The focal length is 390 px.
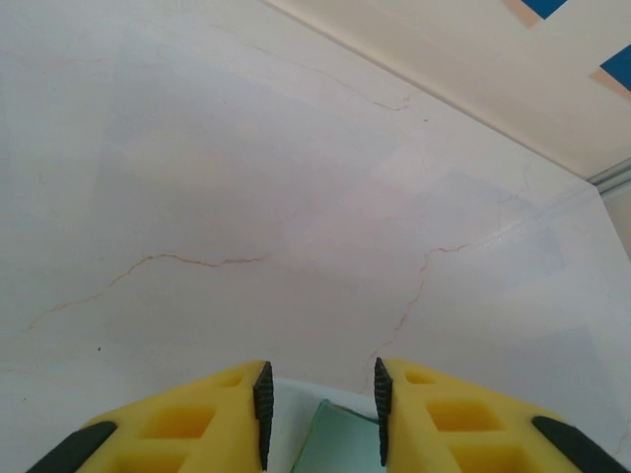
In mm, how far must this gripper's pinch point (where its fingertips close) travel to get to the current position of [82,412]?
139

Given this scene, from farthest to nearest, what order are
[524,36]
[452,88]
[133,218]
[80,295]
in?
[452,88]
[524,36]
[133,218]
[80,295]

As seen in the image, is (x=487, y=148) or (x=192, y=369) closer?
(x=192, y=369)

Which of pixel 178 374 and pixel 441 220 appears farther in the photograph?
pixel 441 220

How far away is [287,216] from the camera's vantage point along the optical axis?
0.929 feet

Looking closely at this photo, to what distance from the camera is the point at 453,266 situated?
1.188 ft

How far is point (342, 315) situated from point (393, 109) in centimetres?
25.9

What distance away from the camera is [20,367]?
0.549 feet

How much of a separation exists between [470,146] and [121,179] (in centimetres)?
41.4

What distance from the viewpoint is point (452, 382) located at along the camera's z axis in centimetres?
7.7

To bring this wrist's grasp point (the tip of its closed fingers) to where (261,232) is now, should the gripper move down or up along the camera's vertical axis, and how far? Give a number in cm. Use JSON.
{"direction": "up", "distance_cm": 3.7}

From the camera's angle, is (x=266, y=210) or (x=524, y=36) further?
(x=524, y=36)

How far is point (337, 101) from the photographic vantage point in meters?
0.378

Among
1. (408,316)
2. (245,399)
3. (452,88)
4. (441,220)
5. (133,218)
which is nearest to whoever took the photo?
(245,399)

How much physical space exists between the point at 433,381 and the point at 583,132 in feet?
2.292

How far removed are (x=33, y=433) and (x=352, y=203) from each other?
0.248m

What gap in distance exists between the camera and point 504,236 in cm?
43.7

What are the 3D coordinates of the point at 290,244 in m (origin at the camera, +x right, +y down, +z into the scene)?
(-0.018, 0.006, 0.274)

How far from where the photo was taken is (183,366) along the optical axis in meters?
0.203

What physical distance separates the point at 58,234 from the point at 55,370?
0.068 m

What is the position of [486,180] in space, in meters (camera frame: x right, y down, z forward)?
(0.208, -0.067, 0.471)

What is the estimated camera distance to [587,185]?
0.658 m

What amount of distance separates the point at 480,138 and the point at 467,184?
4.38 inches

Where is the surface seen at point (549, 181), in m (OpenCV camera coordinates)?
(0.350, -0.081, 0.576)

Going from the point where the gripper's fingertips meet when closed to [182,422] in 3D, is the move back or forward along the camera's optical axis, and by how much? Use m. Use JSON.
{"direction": "back", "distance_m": 0.021}

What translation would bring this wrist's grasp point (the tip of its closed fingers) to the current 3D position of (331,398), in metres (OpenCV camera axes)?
(0.008, 0.065, 0.145)

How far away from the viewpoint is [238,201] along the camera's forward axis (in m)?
0.266
